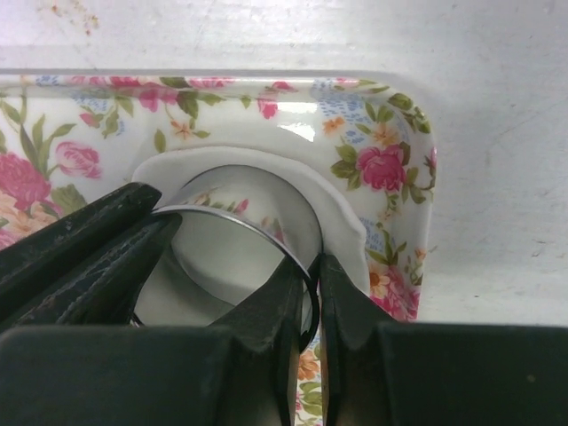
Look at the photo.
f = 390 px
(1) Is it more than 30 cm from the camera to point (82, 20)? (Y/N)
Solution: N
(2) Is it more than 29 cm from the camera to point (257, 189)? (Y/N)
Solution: N
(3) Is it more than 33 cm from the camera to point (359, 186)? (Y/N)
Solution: N
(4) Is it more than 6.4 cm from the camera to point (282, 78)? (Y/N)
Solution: Y
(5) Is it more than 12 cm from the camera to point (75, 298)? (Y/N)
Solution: N
